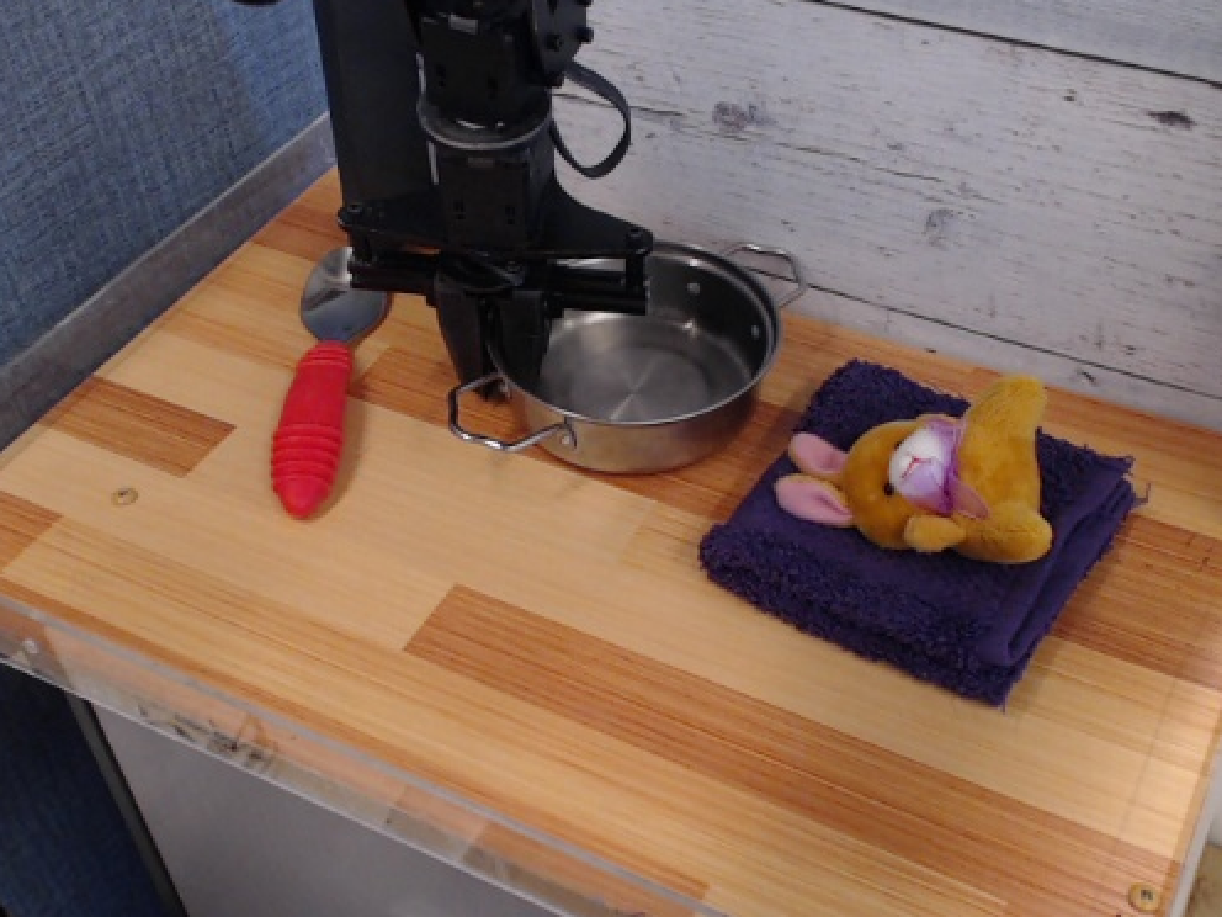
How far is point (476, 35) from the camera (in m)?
0.417
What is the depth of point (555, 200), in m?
0.493
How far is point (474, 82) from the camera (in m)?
0.429
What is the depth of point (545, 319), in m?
0.493
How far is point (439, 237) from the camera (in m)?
0.479
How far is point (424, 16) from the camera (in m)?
0.419
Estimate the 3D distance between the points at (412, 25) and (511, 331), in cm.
10.7
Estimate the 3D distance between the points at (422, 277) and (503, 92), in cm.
8.8
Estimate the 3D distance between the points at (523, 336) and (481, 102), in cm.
8.9
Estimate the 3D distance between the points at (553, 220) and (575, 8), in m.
0.074
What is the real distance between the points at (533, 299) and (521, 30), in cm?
9.4
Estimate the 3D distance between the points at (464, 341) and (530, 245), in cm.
4.7
